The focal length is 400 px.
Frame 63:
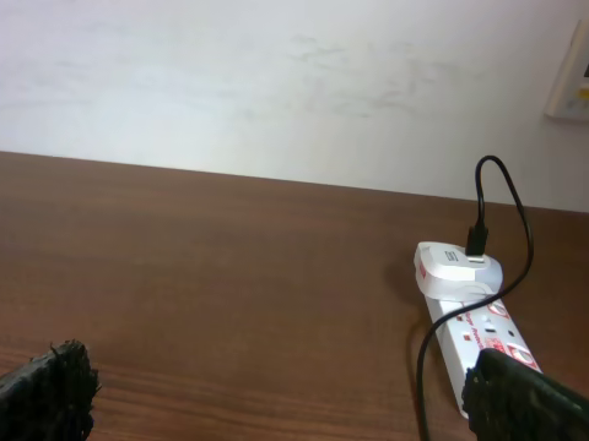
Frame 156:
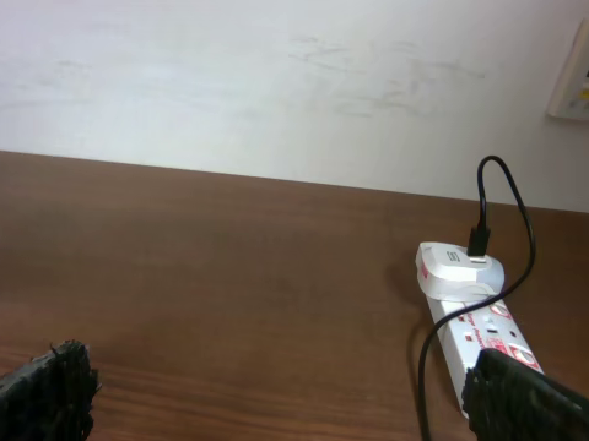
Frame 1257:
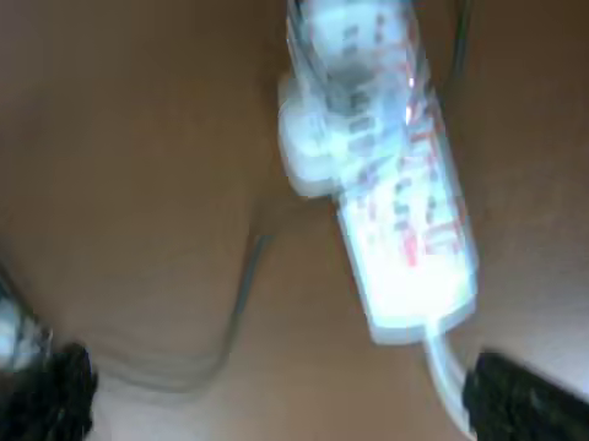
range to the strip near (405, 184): 23.4 centimeters.
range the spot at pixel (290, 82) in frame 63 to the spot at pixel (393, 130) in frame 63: 16.4 centimeters.
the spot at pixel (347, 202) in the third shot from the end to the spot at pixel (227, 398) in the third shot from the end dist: 35.6 centimeters.
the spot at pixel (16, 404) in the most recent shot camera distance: 6.7 centimeters.
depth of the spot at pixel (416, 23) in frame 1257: 24.3 centimeters.
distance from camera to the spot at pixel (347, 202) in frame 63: 57.6 centimeters.
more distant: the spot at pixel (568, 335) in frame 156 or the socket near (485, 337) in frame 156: The spot at pixel (568, 335) in frame 156.
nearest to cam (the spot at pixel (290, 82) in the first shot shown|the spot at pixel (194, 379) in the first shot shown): The spot at pixel (194, 379) in the first shot shown.
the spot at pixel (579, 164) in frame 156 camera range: 58.6 centimeters.
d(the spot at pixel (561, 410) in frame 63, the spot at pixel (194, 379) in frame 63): 26.8 centimeters.
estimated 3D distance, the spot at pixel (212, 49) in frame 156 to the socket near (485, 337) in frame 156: 47.8 centimeters.
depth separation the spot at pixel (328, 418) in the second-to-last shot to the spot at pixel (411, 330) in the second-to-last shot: 8.4 centimeters.
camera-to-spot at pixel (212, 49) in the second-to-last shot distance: 54.4 centimeters.
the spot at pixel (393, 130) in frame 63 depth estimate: 58.1 centimeters.
